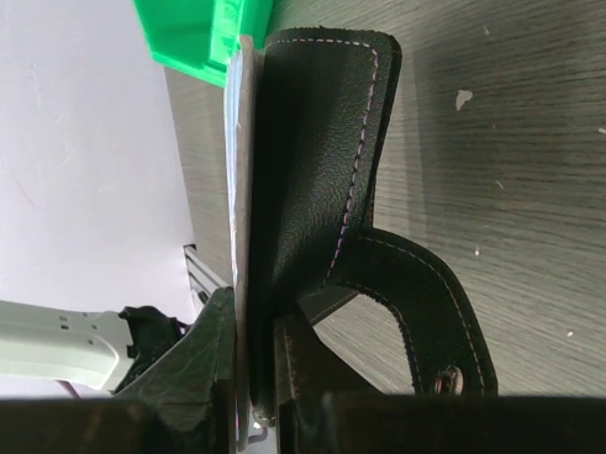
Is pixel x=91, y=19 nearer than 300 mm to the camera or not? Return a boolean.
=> false
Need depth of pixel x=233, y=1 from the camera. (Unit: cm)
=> about 31.9 cm
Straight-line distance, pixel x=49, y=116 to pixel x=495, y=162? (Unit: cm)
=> about 69.3 cm
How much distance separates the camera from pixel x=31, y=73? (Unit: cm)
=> about 71.5 cm
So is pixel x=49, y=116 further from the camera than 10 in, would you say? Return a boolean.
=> true
